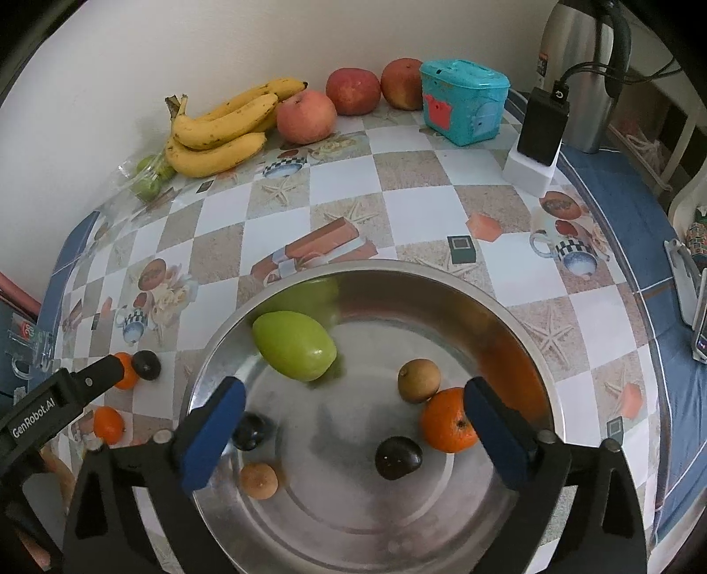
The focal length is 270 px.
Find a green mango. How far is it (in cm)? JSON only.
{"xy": [294, 345], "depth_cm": 15.2}
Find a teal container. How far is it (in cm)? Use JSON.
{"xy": [463, 107], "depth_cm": 20.0}
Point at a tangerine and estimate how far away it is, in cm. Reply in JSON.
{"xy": [447, 421], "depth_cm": 12.5}
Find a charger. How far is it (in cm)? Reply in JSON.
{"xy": [540, 141], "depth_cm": 16.6}
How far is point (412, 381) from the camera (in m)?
0.143
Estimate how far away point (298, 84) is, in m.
0.268
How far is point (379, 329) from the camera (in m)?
0.179
